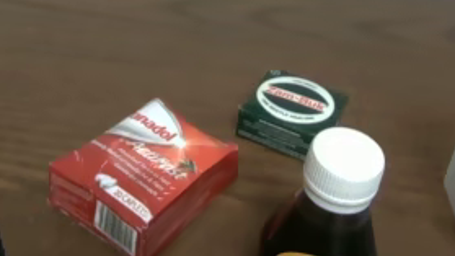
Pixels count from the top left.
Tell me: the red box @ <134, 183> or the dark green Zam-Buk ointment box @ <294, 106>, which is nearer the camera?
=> The red box.
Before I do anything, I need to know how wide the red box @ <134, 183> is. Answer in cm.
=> Approximately 8.1 centimetres.
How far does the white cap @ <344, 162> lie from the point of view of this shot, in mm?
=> Approximately 204 millimetres.
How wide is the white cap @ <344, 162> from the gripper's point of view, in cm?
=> Approximately 2.8 centimetres.
